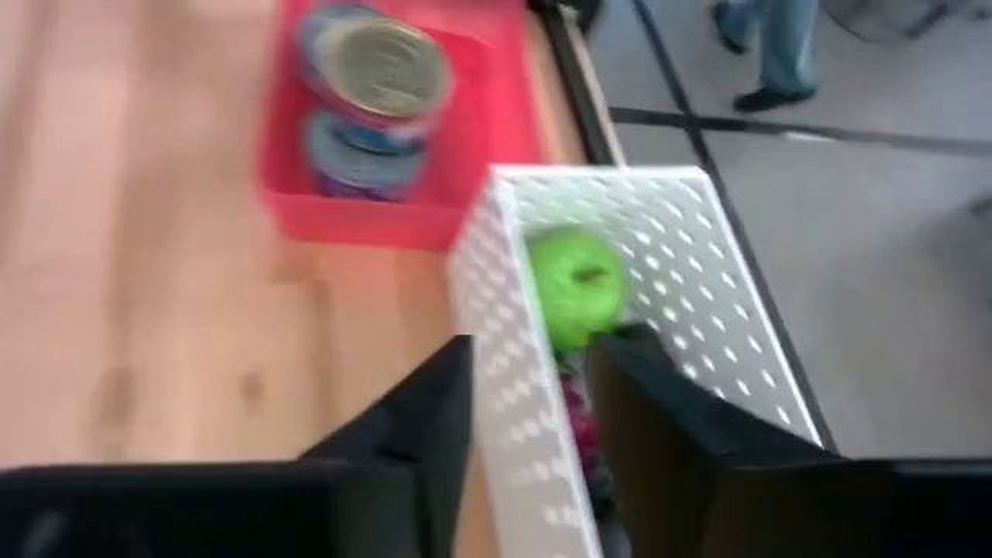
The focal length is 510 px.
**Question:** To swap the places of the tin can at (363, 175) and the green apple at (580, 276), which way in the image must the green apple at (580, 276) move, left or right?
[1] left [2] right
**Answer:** 1

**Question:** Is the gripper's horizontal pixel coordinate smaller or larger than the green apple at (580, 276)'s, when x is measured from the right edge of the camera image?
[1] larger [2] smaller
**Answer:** 1

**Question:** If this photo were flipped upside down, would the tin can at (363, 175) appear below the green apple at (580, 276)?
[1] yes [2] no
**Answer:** 1

